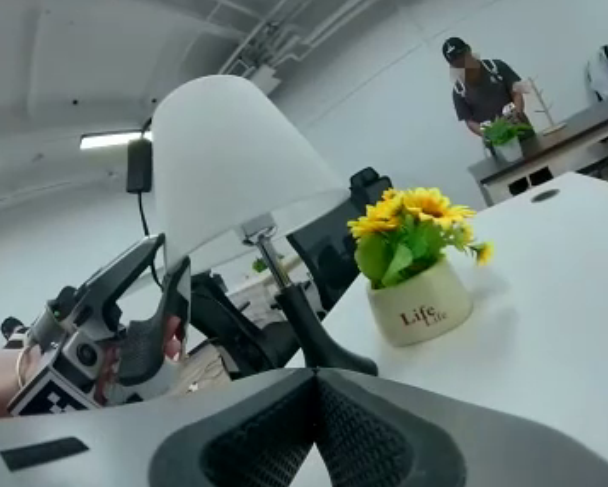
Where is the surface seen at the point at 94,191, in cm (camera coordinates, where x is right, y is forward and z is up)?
(-346.6, 359.3, 85.3)

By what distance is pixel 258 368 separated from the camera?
4.010ft

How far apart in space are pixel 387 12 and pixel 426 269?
3630mm

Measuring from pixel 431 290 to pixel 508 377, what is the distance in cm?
12.5

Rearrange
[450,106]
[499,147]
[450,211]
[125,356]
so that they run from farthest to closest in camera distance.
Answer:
[450,106] > [499,147] > [450,211] > [125,356]

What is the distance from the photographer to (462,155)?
262.3 centimetres

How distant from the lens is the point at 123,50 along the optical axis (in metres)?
2.113

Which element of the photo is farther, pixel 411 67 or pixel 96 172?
pixel 96 172

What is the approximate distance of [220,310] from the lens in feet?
3.760

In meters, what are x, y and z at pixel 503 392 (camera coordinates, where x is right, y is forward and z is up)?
(0.163, 0.161, -0.124)

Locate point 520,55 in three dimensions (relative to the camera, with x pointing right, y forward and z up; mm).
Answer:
(2269, 1843, 2018)

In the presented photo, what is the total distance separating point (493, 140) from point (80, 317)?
148.0 cm

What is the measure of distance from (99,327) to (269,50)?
11.951ft

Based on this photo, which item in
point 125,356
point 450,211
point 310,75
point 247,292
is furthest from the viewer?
point 310,75

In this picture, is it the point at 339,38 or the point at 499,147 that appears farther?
the point at 339,38

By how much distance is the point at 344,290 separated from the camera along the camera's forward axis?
56.62 inches

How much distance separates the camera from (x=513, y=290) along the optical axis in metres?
0.266

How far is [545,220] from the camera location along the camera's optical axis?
35.5 centimetres

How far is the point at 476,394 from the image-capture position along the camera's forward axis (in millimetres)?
177

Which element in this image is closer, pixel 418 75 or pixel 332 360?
pixel 332 360

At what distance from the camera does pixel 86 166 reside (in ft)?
10.726

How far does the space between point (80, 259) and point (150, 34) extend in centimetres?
317.9

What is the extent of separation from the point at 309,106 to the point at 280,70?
766mm
